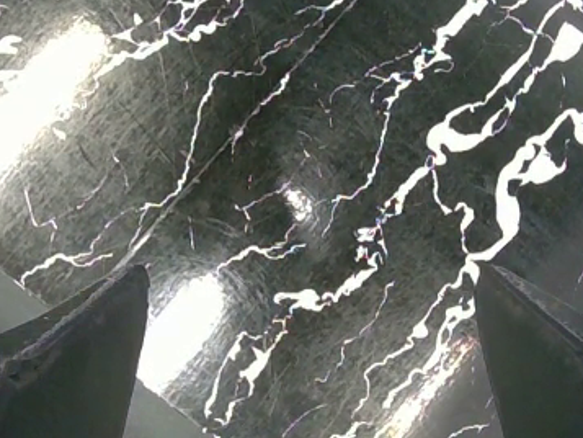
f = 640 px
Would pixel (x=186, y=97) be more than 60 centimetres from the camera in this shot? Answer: no
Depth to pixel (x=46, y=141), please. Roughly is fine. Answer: 29 centimetres
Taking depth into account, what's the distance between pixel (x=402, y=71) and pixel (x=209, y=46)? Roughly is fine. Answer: 9 centimetres
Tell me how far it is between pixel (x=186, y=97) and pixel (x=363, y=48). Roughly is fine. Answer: 8 centimetres
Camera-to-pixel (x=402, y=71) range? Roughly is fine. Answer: 30 centimetres
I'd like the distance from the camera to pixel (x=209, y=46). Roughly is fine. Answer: 29 centimetres
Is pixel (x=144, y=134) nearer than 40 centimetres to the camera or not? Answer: yes
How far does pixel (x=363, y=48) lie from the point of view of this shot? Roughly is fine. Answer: 30 centimetres
